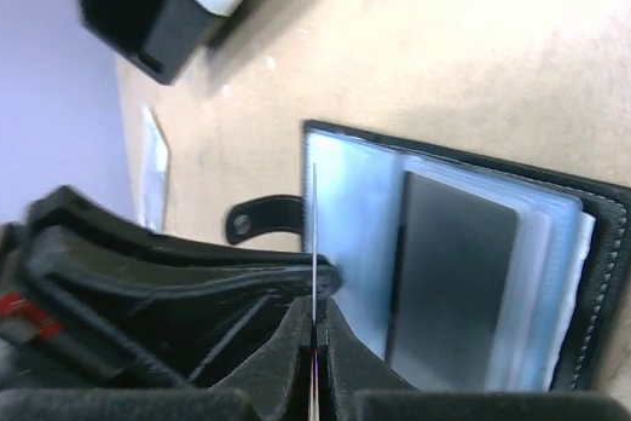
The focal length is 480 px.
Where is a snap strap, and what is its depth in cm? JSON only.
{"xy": [264, 218], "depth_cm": 24.7}
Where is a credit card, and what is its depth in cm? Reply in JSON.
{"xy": [451, 278], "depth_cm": 15.6}
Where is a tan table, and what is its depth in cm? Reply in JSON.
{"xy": [504, 59], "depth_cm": 13.9}
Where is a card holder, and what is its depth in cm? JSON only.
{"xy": [615, 240], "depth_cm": 11.3}
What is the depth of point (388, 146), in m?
0.181
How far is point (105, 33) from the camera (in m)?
0.314
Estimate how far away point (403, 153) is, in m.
0.172
